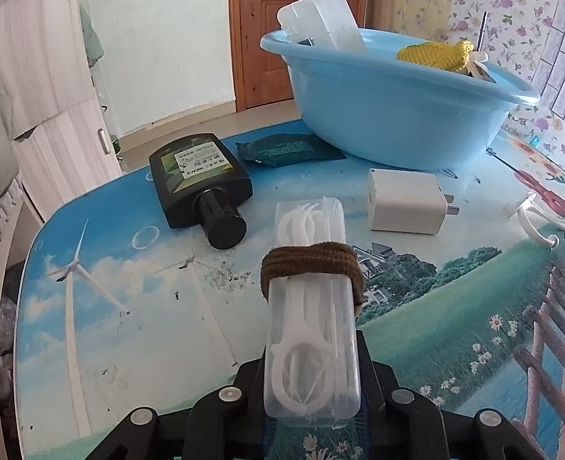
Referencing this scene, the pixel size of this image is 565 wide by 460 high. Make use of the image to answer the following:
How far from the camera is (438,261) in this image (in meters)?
0.152

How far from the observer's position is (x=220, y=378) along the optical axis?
0.373 feet

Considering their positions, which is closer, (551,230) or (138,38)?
(551,230)

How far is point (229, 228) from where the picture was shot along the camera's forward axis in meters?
0.159

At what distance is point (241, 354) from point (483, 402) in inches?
4.45

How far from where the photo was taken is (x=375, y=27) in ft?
4.812

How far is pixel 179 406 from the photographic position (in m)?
0.105

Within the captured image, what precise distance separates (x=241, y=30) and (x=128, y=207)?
1.507m

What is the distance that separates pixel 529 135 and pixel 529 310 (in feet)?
4.661

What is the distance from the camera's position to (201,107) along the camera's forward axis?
1.494m

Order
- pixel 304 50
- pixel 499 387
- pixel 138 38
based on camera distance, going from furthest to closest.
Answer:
pixel 138 38, pixel 304 50, pixel 499 387

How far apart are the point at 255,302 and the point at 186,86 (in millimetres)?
1551

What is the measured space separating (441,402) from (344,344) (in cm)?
6.8

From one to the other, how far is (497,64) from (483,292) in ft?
4.945

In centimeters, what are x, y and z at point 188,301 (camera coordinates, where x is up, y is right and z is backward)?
(-3.6, -4.9, -14.4)

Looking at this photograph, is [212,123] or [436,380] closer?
[436,380]

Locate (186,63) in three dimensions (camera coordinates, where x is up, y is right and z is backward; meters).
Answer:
(0.858, -0.506, -1.288)

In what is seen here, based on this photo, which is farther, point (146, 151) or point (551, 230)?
point (146, 151)

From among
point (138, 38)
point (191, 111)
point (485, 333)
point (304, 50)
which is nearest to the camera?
point (485, 333)

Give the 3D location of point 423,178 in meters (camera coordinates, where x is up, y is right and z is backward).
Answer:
(0.034, 0.087, -0.168)

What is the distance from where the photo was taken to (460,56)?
158 millimetres

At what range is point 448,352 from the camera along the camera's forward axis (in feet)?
0.368

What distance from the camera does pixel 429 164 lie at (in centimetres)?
20.4
